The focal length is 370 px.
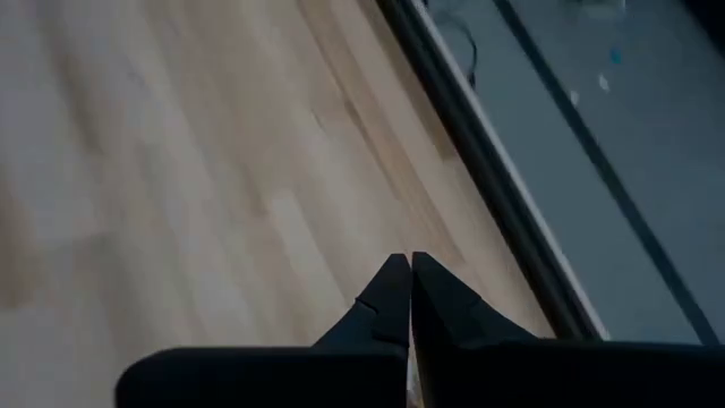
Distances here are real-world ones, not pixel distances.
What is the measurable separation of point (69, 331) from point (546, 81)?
1.586 m

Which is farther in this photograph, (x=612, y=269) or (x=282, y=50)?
(x=612, y=269)

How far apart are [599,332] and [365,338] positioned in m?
0.274

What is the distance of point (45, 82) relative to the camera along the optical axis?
250 mm

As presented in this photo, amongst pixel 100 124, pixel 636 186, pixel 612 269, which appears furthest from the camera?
pixel 636 186

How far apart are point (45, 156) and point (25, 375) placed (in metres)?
0.133

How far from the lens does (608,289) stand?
3.985ft

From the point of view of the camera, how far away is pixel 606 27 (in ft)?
5.101

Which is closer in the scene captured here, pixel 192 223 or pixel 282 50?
pixel 192 223

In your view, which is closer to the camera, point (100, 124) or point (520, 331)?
point (520, 331)

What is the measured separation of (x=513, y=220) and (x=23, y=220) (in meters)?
0.328

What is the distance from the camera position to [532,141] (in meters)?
1.321

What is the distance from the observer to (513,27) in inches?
57.05

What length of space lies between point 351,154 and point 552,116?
133.1 centimetres

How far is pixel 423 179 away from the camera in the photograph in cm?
28.5

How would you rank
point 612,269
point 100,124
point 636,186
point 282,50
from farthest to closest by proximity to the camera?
point 636,186 > point 612,269 > point 282,50 > point 100,124

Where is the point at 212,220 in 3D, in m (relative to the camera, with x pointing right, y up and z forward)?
(-0.104, -0.010, 0.248)

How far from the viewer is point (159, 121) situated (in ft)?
0.845

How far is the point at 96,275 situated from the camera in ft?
0.742

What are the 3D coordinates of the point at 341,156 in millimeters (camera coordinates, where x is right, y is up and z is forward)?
(-19, 37, 277)

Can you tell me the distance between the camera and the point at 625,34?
1566mm

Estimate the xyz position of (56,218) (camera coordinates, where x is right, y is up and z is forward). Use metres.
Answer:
(-0.196, -0.008, 0.230)

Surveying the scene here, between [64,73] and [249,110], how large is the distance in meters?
0.127
